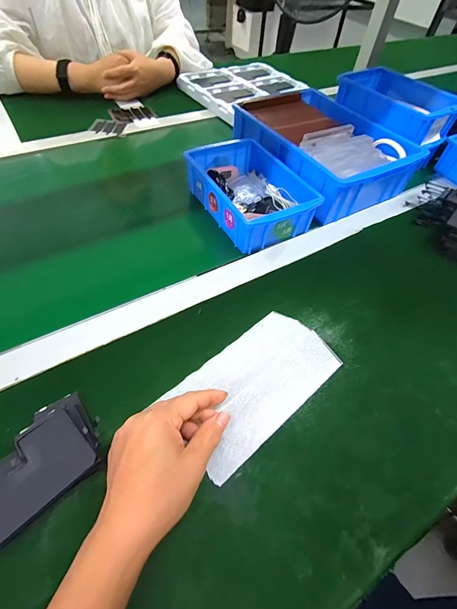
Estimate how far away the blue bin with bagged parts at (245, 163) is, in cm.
48.6
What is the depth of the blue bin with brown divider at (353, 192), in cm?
55.9
